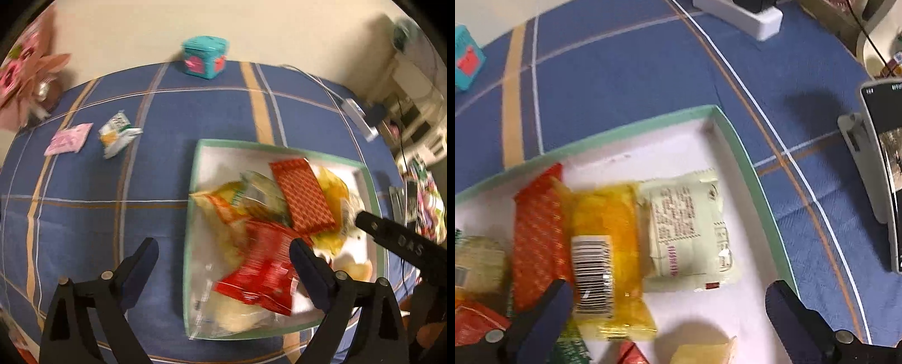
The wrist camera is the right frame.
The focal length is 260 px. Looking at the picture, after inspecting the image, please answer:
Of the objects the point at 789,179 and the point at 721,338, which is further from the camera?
the point at 789,179

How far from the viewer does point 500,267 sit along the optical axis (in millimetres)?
149

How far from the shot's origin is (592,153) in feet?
0.655

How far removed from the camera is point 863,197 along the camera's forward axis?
19.3cm

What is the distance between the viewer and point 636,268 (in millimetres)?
149

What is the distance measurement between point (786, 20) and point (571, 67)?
0.284 meters

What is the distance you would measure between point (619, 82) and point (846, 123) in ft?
0.753

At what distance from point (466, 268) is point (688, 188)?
0.581 ft

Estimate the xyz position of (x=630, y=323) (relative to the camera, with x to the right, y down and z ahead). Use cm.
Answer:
(-2.7, 8.0, 13.2)

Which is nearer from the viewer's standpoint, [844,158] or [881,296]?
[881,296]

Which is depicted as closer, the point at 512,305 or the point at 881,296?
the point at 512,305

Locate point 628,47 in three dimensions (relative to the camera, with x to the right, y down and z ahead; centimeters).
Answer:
(-5.4, -15.3, 26.5)

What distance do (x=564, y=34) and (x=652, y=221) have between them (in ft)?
0.946

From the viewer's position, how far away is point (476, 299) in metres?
0.132

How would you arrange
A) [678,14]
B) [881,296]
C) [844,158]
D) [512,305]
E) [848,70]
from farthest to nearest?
1. [678,14]
2. [848,70]
3. [844,158]
4. [881,296]
5. [512,305]

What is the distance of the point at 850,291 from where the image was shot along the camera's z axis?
164 millimetres

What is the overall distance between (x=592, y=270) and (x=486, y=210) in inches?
6.01

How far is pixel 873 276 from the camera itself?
16.7 centimetres

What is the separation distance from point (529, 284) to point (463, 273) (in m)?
0.061

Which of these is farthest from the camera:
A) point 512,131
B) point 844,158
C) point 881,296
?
point 512,131

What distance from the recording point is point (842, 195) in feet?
0.638

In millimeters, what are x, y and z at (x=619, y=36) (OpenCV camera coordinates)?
(-68, -176, 275)

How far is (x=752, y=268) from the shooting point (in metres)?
0.174
